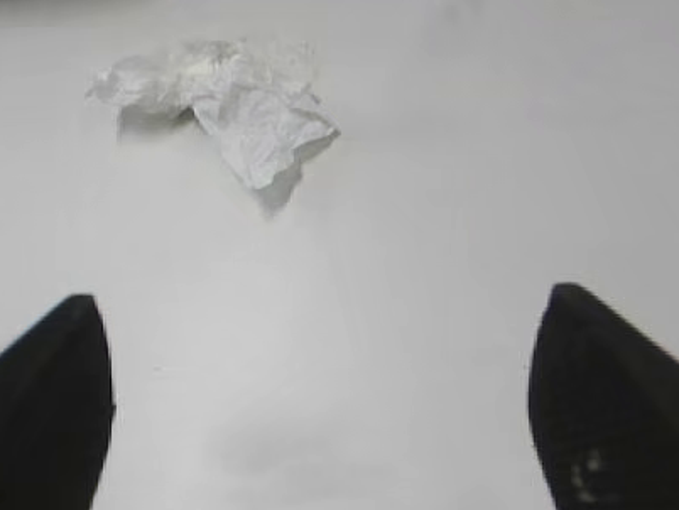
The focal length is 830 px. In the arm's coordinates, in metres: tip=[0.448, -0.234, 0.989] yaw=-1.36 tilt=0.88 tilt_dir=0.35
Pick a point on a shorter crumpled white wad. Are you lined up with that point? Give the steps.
Shorter crumpled white wad: pixel (223, 108)
Going straight down, the gripper lands at: (402, 492)
Gap right in the image ~ -0.071 m
Gap up in the image ~ 0.162 m
Image right, in the arm's axes = (cos(yaw), sin(yaw)) = (cos(-1.36), sin(-1.36)) = (0.209, -0.978)
Image up, in the arm's axes = (-sin(yaw), cos(yaw)) = (0.978, 0.209)
Move = gap right * image right + gap up * image up = -0.071 * (0.209, -0.978) + 0.162 * (0.978, 0.209) = (0.144, 0.103) m
Goal = tip + move = (0.448, -0.234) + (0.144, 0.103) = (0.592, -0.131) m
Length of the move = sqrt(0.144**2 + 0.103**2) = 0.177 m
Lined up (within 0.02 m)? 0.177 >= 0.02, so no
